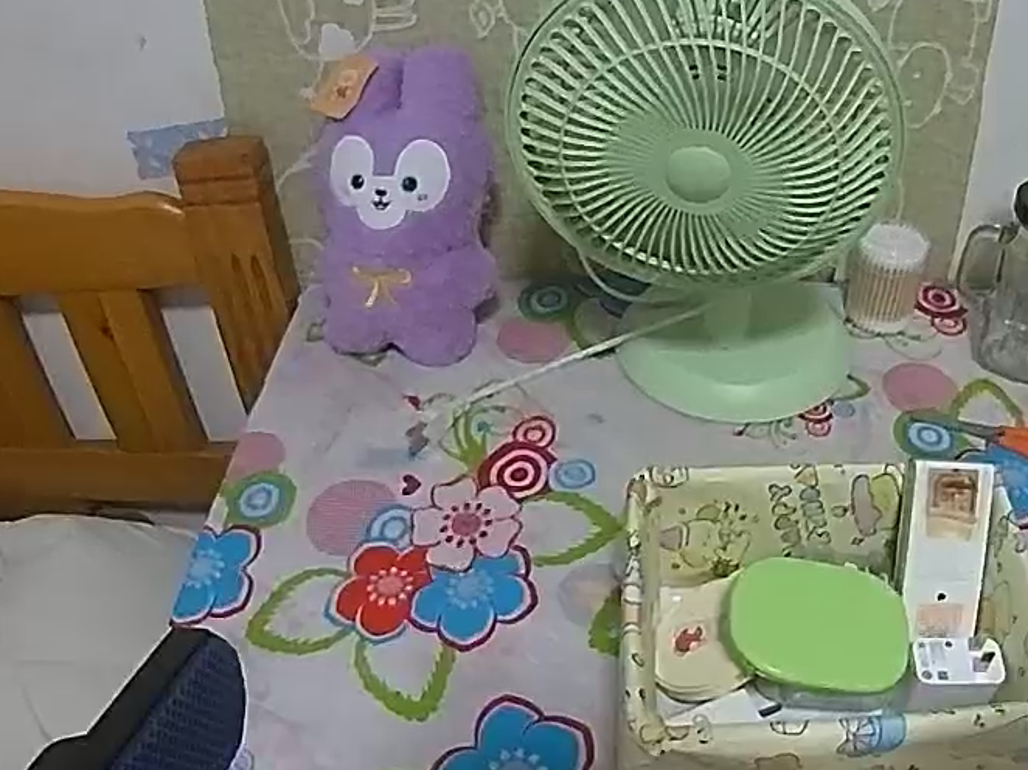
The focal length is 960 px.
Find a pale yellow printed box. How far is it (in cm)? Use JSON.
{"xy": [685, 522], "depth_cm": 49.4}
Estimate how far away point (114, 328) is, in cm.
77.1
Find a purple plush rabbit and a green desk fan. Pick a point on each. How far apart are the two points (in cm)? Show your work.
Purple plush rabbit: pixel (401, 165), depth ~ 63.9 cm
Green desk fan: pixel (702, 107), depth ~ 46.4 cm
Gap in the image plane ~ 19.5 cm
Depth gap = 63.9 - 46.4 = 17.5 cm
Total distance = sqrt(gap in the image plane**2 + depth gap**2) = sqrt(19.5**2 + 17.5**2) = 26.2 cm
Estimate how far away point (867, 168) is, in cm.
49.7
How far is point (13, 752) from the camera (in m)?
0.490
